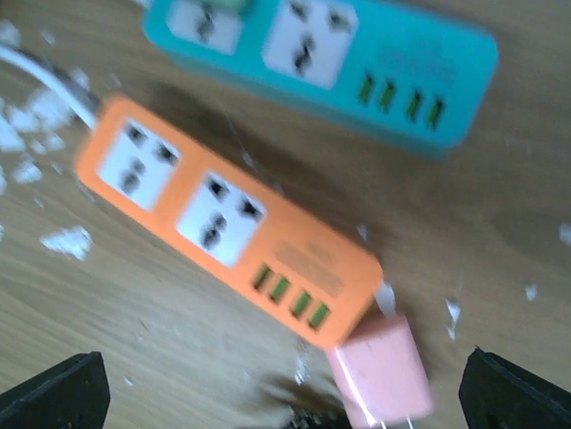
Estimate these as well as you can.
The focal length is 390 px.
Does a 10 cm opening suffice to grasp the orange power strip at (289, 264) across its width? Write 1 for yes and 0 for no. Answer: 1
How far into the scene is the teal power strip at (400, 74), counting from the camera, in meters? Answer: Estimated at 0.17 m.
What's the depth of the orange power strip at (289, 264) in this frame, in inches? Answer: I'd estimate 7 in.
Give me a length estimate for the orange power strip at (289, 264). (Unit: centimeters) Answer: Roughly 16 cm.
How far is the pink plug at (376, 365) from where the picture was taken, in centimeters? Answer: Roughly 18 cm from the viewpoint.
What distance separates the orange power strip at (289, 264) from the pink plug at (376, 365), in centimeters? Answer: Roughly 6 cm.
